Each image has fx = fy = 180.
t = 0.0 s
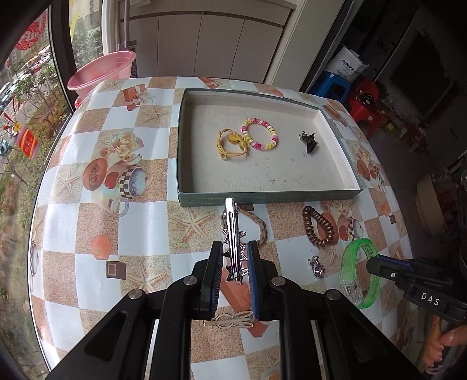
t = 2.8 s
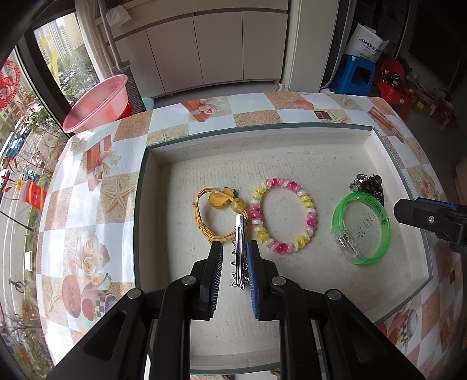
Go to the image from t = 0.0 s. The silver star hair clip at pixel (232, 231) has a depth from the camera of 127 mm.
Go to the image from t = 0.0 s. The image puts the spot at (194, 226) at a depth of 207 mm.
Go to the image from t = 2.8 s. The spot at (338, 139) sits 197 mm from the camera.
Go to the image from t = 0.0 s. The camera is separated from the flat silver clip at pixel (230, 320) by 167 mm.
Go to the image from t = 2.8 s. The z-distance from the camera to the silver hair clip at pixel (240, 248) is 147 mm.
